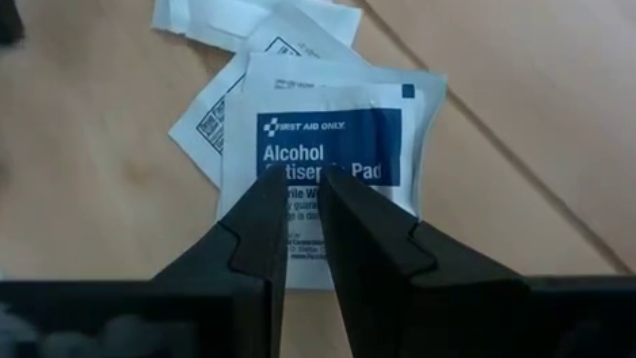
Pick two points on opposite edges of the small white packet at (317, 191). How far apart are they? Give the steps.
Actual size ≈ 4.7 cm
Endpoints: (310, 288), (325, 89)
Size in the image = √((325 − 310)² + (288 − 89)²) = 200 px
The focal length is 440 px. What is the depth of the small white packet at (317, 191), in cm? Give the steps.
Depth = focal length × actual size ÷ size in the image = 440 × 4.7 ÷ 200 = 10.3 cm
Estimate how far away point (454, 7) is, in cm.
10.9
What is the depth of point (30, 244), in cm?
12.1
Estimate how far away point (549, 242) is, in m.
0.09
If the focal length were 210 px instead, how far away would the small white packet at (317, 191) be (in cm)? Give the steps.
Depth = focal length × actual size ÷ size in the image = 210 × 4.7 ÷ 200 = 4.9 cm
